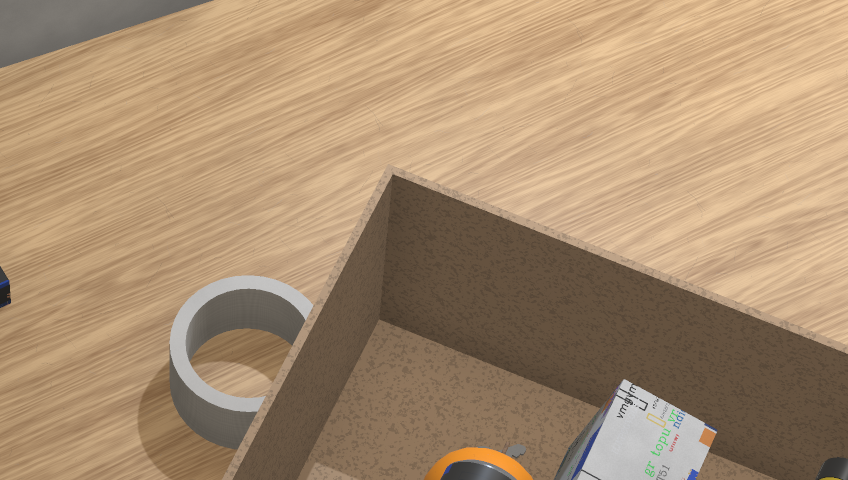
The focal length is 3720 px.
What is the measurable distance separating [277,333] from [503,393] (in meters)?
0.145

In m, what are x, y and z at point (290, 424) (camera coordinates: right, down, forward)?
(-0.077, 0.107, 2.154)

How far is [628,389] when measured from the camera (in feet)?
7.069

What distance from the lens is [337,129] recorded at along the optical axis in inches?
93.67

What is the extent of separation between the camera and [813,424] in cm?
219.2

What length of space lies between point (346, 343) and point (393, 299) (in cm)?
6.2

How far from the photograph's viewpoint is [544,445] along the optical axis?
2.263 m

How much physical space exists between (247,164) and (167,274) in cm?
9.6

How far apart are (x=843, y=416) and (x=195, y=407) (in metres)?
0.387

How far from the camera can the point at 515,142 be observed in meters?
2.382

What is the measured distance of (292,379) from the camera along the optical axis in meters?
2.107

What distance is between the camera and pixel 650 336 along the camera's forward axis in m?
2.188

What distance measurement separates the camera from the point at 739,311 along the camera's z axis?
6.977 ft

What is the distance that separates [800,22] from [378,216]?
0.409m

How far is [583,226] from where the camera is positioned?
7.714 feet

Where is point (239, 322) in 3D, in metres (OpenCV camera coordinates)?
(-0.114, 0.051, 2.291)

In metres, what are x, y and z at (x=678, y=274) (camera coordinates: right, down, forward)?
(0.160, 0.022, 2.337)

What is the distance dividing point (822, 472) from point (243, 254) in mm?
402
